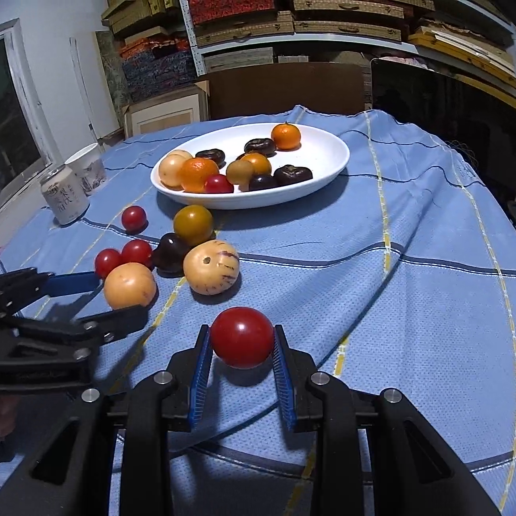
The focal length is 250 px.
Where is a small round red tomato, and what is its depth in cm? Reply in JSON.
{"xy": [241, 337], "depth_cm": 10.3}
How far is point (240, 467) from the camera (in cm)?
9.9
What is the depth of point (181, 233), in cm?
20.3
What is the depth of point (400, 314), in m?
0.141
